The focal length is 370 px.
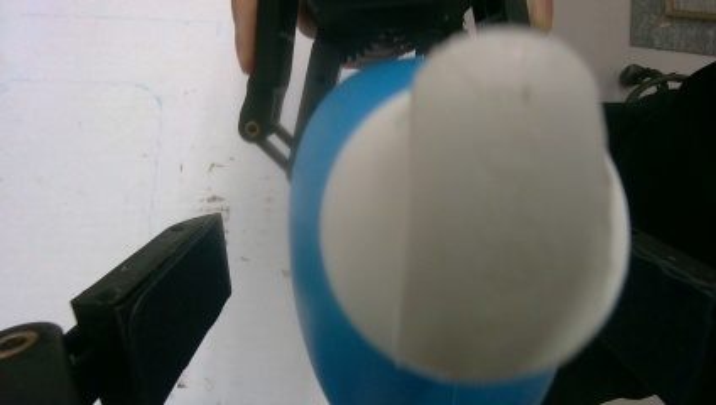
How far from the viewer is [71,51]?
0.38 meters

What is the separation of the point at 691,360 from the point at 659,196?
1.377 ft

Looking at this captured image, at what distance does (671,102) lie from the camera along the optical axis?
0.41m

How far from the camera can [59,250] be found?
0.35 meters

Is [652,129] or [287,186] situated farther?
[652,129]

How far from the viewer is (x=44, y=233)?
356mm

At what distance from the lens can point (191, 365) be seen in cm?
34.5

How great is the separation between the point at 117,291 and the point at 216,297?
0.107ft

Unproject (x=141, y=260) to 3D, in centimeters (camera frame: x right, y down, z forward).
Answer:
(-4.2, 1.1, 7.1)

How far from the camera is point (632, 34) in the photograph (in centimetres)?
118.8

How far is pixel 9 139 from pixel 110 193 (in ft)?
0.38

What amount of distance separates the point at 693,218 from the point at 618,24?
3.771 feet

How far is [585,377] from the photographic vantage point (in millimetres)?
428

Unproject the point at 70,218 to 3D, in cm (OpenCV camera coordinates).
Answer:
(-28.5, 1.5, 35.9)

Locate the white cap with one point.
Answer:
(471, 203)

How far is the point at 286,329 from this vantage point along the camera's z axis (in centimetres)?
35.4

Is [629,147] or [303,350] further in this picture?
[629,147]

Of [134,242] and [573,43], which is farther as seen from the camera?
[573,43]
